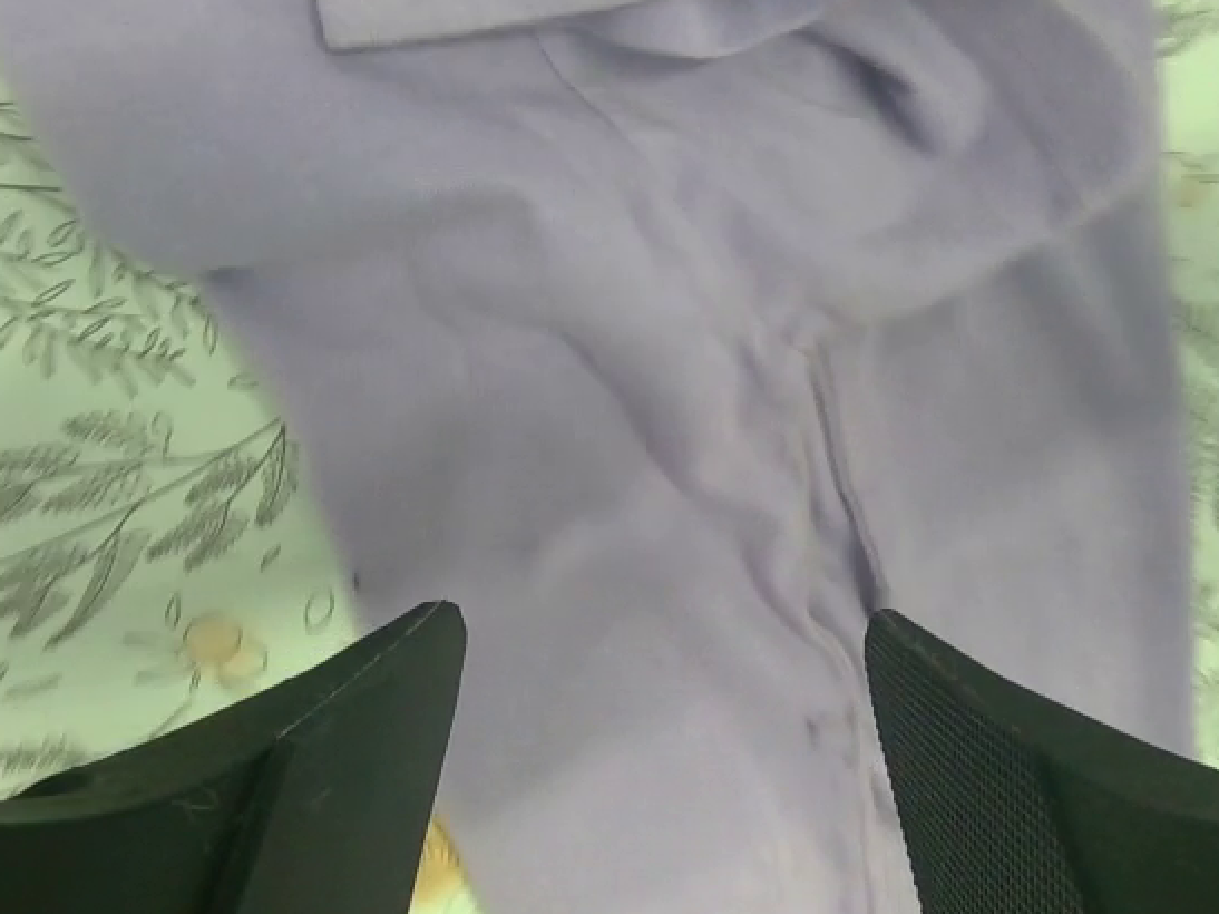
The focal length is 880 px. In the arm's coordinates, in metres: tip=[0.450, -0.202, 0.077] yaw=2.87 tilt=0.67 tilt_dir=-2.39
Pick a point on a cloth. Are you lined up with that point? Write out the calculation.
Cloth: pixel (685, 342)
Where the gripper would land if lowered straight down: (564, 525)
Offset right in the image ≈ 0.028 m
Offset up in the image ≈ 0.040 m
Image right, in the arm's axes = (cos(yaw), sin(yaw)) = (cos(2.87), sin(2.87)) = (-0.963, 0.268)
Image up, in the arm's axes = (-sin(yaw), cos(yaw)) = (-0.268, -0.963)
Move = offset right · image right + offset up · image up = 0.028 · (-0.963, 0.268) + 0.040 · (-0.268, -0.963) = (-0.038, -0.031) m
New position = tip + move = (0.450, -0.202) + (-0.038, -0.031) = (0.412, -0.233) m
Length of the move = √((-0.038)² + (-0.031)²) = 0.049 m
Lined up (within 0.02 m)? 0.049 ≥ 0.02, so no
